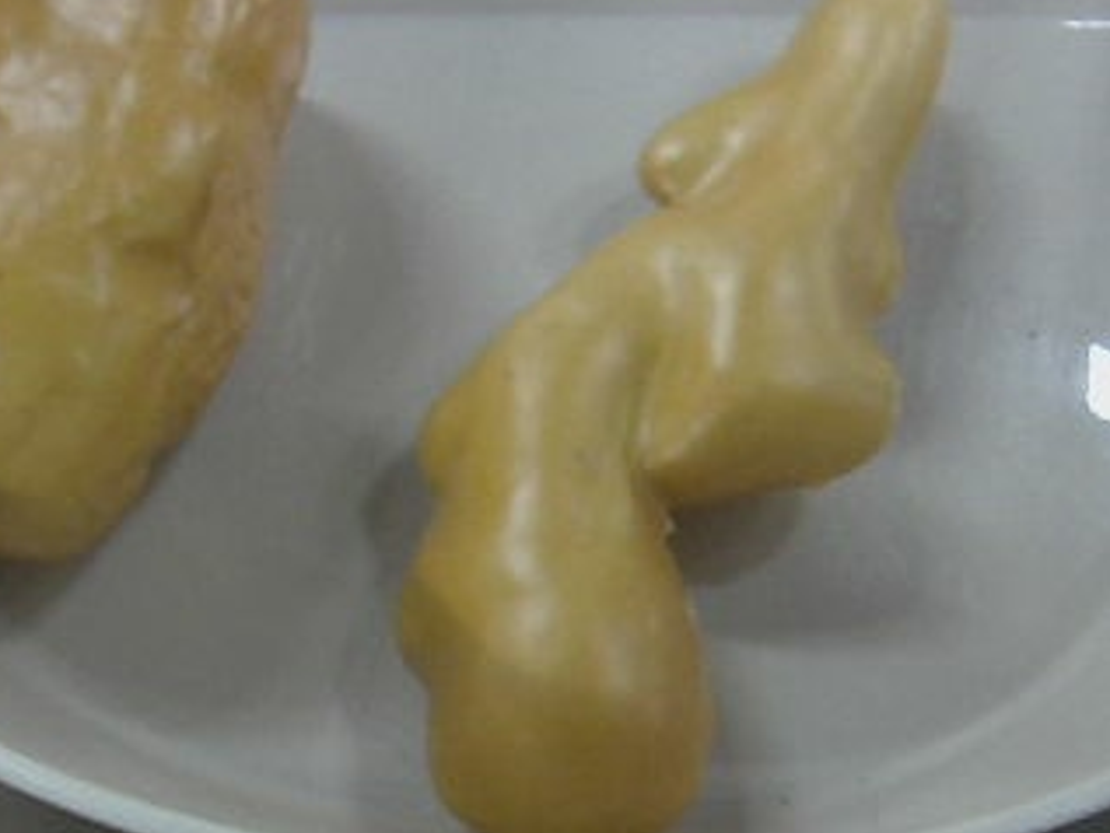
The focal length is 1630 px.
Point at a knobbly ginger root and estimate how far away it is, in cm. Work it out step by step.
Location: (705, 365)
Edge pixels: (528, 311), (833, 474)
Span in the image = sqrt((833 - 528)^2 + (474 - 311)^2) = 346 px
True span: about 4.4 cm
Distance = focal length * true span / span in the image = 1630 * 4.4 / 346 = 20.7 cm
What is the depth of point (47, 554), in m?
0.210
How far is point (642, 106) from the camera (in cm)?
24.8
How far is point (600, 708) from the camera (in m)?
0.188
